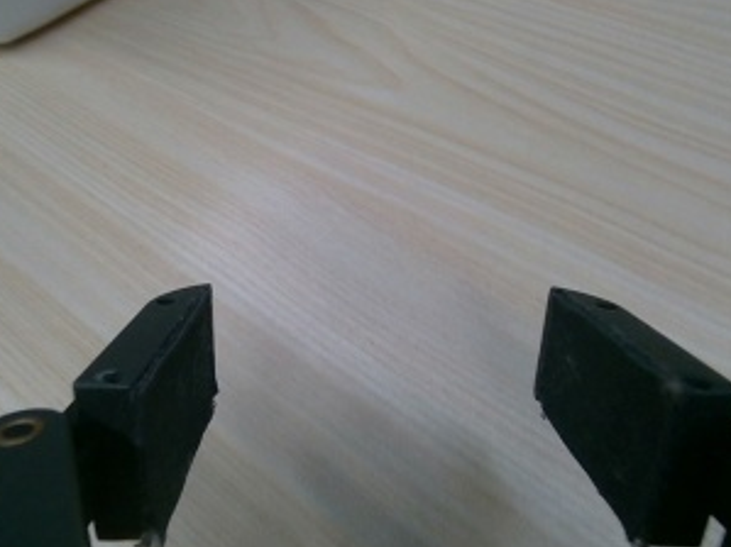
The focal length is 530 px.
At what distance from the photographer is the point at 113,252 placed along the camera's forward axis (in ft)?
0.491

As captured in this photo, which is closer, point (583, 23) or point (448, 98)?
point (448, 98)

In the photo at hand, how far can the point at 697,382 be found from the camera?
0.228ft

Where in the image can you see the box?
(1, 8)

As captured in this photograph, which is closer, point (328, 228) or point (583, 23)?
point (328, 228)

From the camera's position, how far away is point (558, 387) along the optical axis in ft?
0.310

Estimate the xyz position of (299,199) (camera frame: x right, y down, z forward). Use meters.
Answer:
(-0.021, -0.023, 0.163)

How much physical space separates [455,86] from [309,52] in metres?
0.057

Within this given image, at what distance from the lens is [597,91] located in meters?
0.194

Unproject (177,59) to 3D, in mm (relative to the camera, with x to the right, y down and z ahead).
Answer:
(-72, -81, 198)

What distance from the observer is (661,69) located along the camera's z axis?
0.202m

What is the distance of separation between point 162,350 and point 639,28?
0.223 meters

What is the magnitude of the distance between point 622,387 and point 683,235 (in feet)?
0.338

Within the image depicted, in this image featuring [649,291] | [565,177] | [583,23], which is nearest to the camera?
[649,291]

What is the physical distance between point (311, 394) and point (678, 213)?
122mm

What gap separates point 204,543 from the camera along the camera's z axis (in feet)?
0.363

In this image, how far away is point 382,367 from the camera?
134 millimetres

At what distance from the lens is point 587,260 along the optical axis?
0.155m
